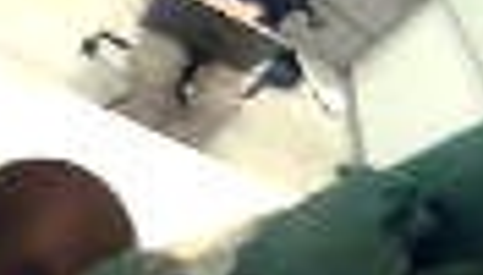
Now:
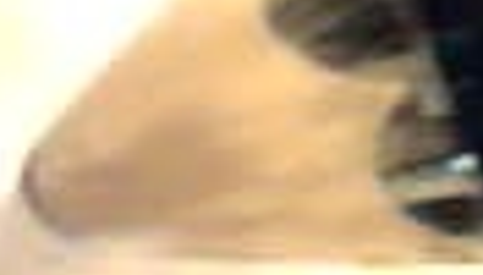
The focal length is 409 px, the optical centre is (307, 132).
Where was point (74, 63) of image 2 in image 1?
out of view
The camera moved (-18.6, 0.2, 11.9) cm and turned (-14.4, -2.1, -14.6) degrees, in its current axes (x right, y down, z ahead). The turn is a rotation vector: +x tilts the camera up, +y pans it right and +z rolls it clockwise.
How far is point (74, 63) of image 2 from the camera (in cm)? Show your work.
Same point in image 1: out of view, so can't triangulate
Depth by eye ~ 25.9 cm
